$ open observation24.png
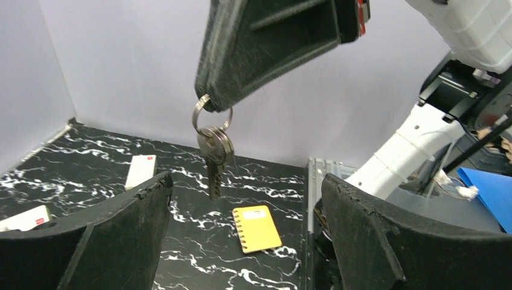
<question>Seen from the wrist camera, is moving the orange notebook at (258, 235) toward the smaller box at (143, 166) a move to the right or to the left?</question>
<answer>left</answer>
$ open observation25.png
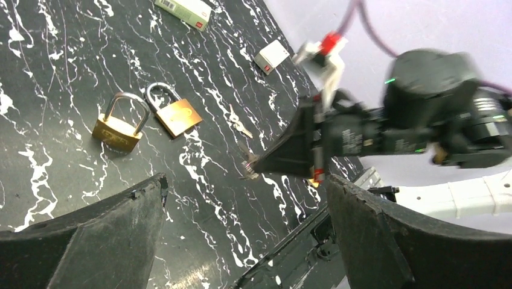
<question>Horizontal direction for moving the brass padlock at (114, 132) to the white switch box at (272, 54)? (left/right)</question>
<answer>right</answer>
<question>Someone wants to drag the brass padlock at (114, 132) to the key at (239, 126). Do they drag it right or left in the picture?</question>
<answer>right</answer>
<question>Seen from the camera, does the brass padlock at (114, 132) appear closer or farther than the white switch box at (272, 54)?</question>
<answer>closer</answer>
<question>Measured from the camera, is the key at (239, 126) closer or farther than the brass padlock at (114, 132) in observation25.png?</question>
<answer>farther</answer>
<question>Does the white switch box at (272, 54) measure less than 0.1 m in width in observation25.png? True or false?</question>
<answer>True.</answer>
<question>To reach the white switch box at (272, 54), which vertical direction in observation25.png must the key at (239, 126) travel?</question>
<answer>up</answer>
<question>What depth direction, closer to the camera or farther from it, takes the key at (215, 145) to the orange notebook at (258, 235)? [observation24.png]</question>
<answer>farther</answer>
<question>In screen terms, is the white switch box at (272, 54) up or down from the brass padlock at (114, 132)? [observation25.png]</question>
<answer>up</answer>
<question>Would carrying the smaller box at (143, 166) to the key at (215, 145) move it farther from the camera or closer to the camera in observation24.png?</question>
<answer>closer</answer>
